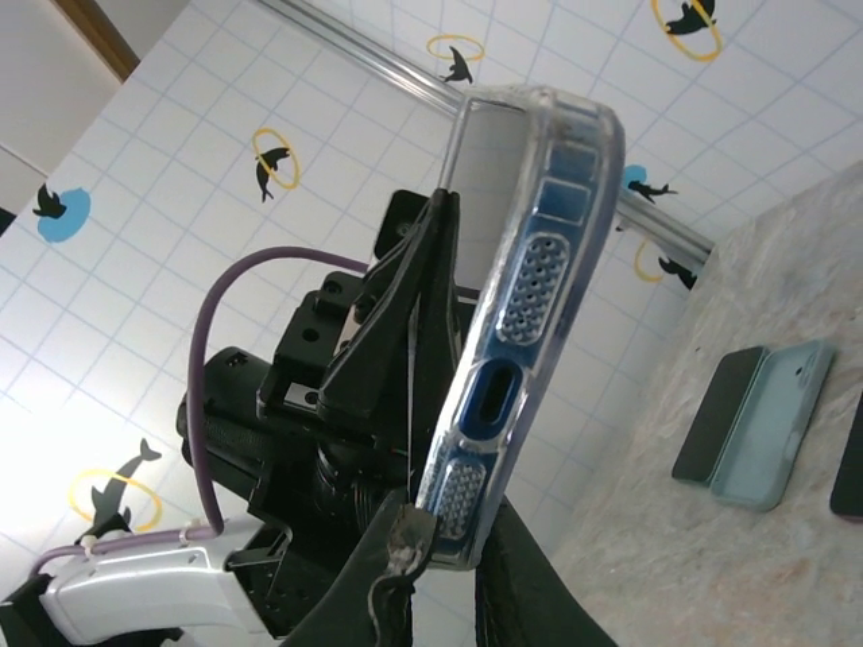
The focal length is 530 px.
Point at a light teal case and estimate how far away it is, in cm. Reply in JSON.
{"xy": [776, 425], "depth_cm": 43.2}
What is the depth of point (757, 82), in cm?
55.5
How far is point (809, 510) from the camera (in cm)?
35.5
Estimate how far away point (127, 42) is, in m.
2.031
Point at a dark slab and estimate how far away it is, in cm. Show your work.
Location: (722, 411)
Endpoints: (689, 480), (746, 349)
Span in the image = sqrt((746 - 689)**2 + (480 - 349)**2) = 143 px
Actual span ~ 14.4 cm
Depth = focal length * actual span / span in the image = 530 * 14.4 / 143 = 53.4 cm
